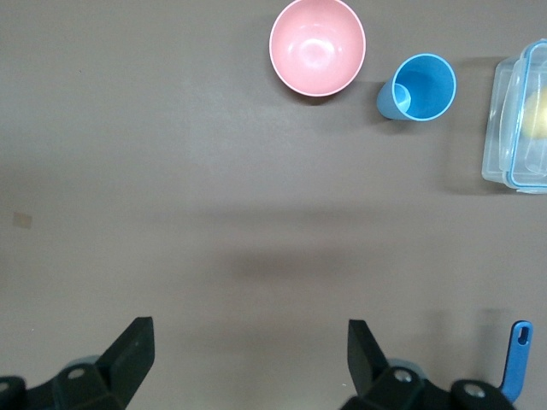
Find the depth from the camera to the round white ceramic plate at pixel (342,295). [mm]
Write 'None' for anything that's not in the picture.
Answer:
None
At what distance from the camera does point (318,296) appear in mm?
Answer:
~574 millimetres
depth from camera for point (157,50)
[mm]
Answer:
~508 millimetres
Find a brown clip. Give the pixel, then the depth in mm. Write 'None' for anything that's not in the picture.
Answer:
None
